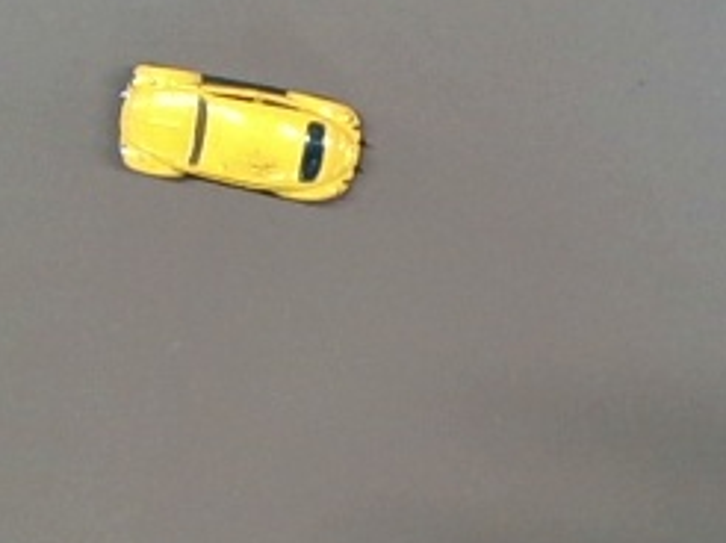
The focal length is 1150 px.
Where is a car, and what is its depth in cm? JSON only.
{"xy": [240, 134], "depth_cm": 48.7}
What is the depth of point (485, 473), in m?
0.557
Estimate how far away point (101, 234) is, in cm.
53.8
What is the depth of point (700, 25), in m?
0.510
